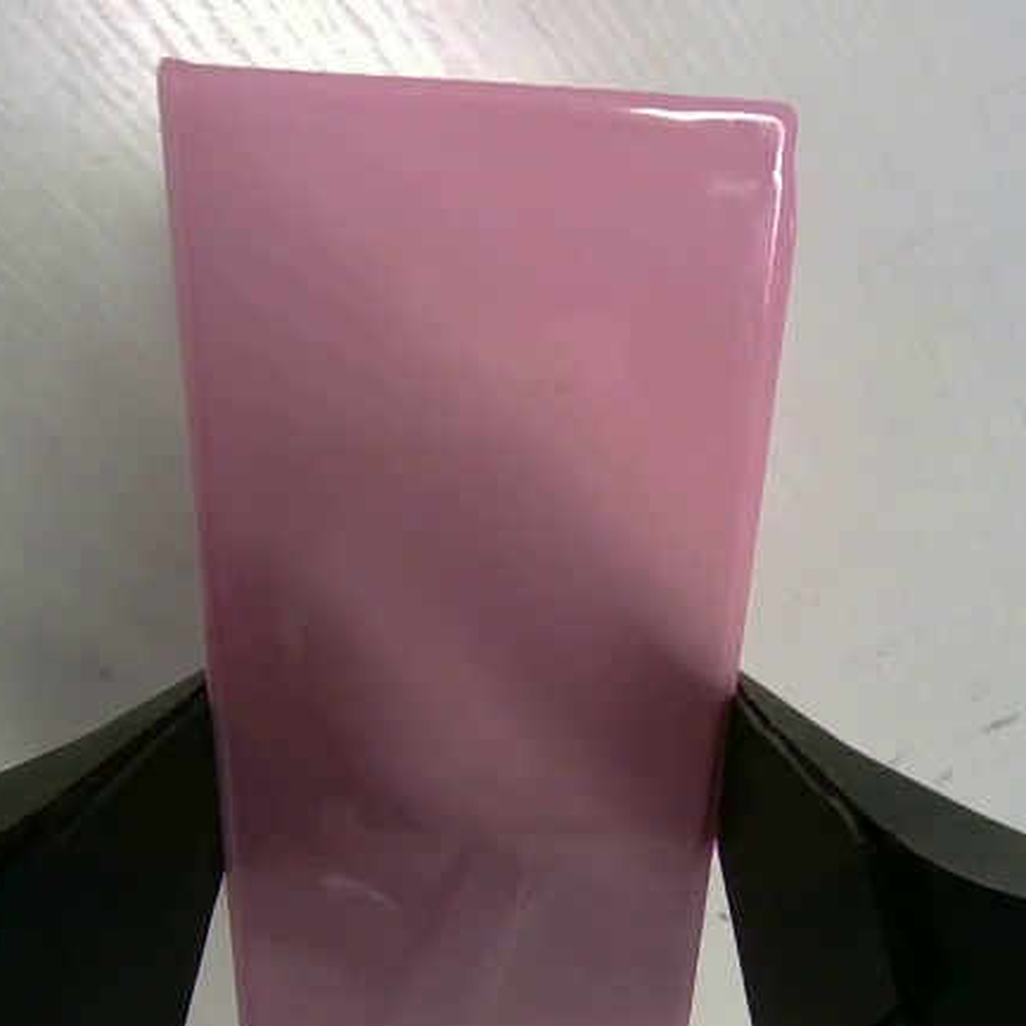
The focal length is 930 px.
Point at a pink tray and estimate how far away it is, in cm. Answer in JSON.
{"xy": [482, 313], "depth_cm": 10.9}
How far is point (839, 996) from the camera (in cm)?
8.8
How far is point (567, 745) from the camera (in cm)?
12.8
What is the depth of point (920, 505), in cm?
26.2
